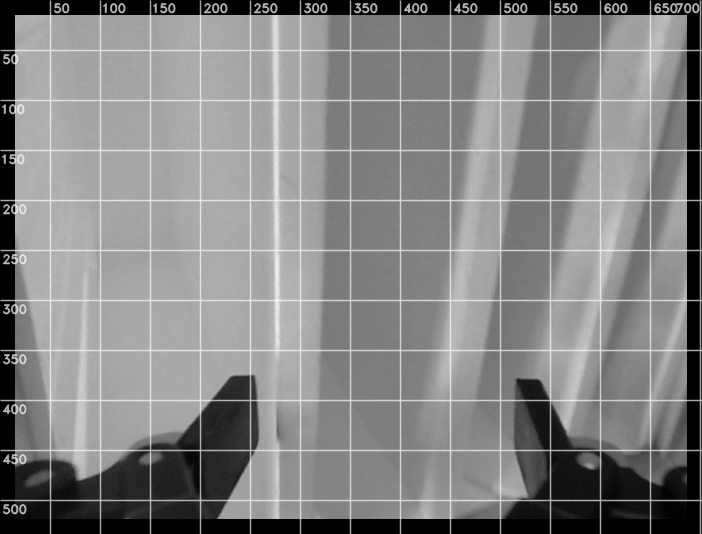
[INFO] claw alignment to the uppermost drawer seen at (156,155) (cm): left by 19, then up by 9
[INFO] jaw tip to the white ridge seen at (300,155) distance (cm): 9
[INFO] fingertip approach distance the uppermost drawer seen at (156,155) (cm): 25
